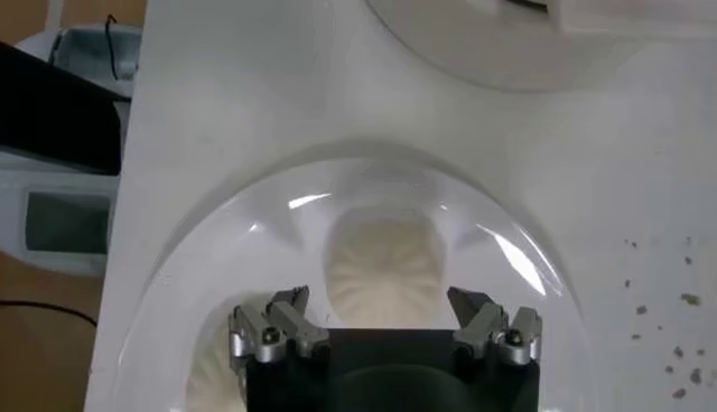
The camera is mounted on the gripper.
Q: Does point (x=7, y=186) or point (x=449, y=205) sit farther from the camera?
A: Point (x=7, y=186).
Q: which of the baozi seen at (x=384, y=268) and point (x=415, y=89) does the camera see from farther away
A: Point (x=415, y=89).
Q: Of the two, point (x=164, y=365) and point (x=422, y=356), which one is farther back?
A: Point (x=164, y=365).
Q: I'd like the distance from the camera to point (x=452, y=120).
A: 11.7in.
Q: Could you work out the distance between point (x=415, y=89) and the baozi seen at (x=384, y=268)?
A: 5.8in.
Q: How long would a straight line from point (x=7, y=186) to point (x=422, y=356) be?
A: 38.8in.
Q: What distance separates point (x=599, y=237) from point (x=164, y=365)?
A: 13.1in.
